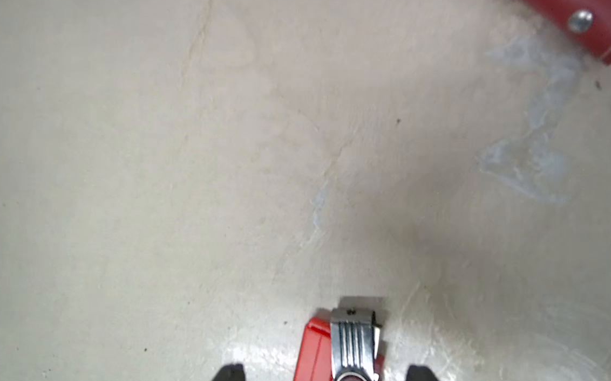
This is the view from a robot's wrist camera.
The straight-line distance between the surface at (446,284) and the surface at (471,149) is 5.1 centimeters.
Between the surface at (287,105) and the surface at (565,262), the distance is 12.5 centimeters.
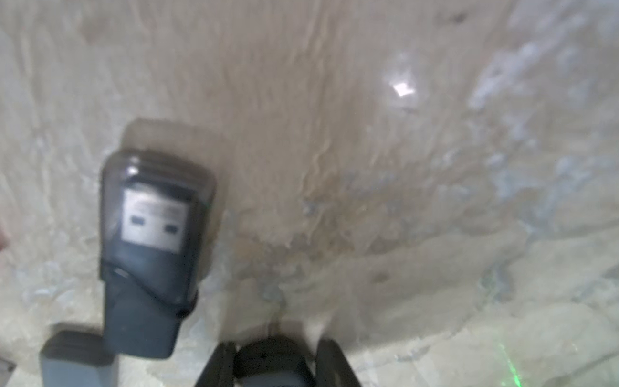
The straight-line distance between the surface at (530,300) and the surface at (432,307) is 2.5 centimeters.
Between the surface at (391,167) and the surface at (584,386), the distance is 11.8 centimeters.
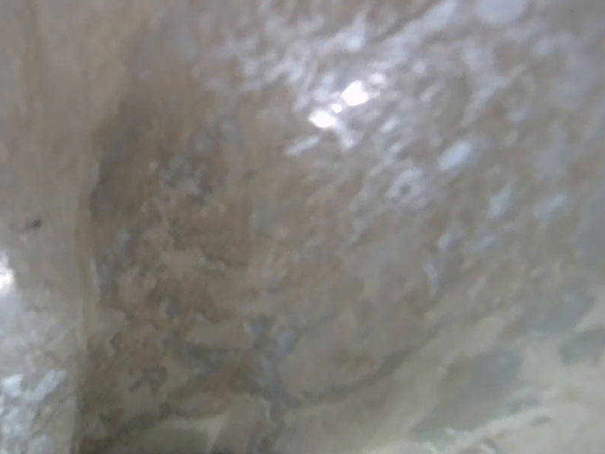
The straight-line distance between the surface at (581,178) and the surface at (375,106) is 3.1 centimeters.
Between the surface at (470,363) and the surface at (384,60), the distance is 5.2 centimeters.
